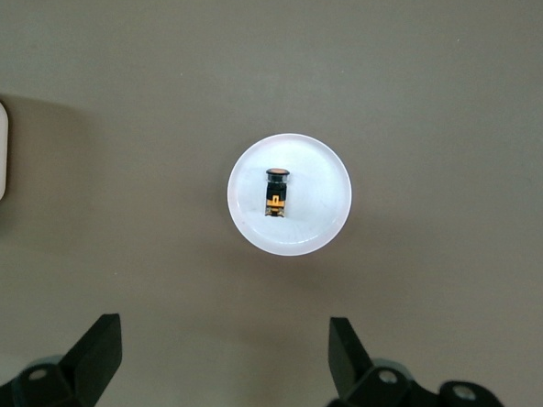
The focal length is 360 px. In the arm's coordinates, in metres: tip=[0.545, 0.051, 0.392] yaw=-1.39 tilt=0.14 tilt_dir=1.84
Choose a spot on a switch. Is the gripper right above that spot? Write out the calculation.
Switch: pixel (274, 192)
Where the gripper would land: (275, 205)
Gap right in the picture ≈ -0.002 m
Gap up in the picture ≈ 0.021 m
Picture right, in the arm's axes = (cos(yaw), sin(yaw)) = (cos(-1.39), sin(-1.39)) = (0.180, -0.984)
Picture up, in the arm's axes = (-sin(yaw), cos(yaw)) = (0.984, 0.180)
Move = gap right × picture right + gap up × picture up = -0.002 × (0.180, -0.984) + 0.021 × (0.984, 0.180) = (0.020, 0.006) m
Goal = tip + move = (0.545, 0.051) + (0.020, 0.006) = (0.565, 0.057) m
Length of the move = √(0.020² + 0.006²) = 0.021 m
Lined up (within 0.02 m)? 0.021 ≥ 0.02, so no
